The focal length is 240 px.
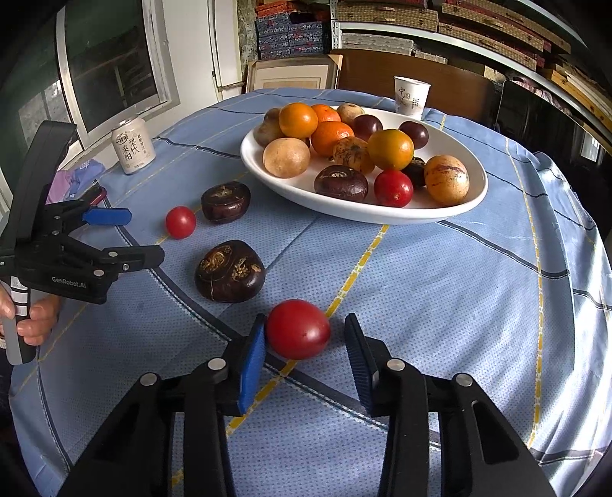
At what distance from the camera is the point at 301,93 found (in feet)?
1.685

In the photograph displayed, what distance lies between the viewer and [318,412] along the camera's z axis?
3.91 inches

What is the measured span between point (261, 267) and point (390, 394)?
0.099 meters

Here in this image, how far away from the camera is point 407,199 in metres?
0.161

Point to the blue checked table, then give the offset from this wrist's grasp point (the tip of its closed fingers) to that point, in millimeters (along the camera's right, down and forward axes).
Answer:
(439, 290), offset (88, -17, 11)

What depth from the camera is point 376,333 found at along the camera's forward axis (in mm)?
126

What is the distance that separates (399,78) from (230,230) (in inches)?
16.57

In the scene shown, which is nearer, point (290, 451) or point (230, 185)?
point (290, 451)

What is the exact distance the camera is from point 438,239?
16.6cm

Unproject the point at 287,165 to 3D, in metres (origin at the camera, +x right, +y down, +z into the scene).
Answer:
(-0.018, -0.083, 0.194)

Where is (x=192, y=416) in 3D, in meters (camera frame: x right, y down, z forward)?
(-0.031, 0.042, 0.048)

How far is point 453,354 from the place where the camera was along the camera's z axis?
11.2 cm

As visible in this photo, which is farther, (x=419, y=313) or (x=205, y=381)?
(x=419, y=313)

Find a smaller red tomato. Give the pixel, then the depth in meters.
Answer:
(180,223), 0.168 meters

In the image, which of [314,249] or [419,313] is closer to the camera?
[419,313]

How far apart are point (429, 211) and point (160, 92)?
154.8cm

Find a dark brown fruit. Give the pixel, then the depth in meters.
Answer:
(230, 272), 0.130 meters

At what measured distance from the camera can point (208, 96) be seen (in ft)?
3.718

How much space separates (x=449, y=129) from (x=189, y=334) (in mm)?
519

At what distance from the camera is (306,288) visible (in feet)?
0.482

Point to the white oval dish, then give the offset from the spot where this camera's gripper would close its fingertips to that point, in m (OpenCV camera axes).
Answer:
(450, 211), offset (0.095, -0.069, 0.006)
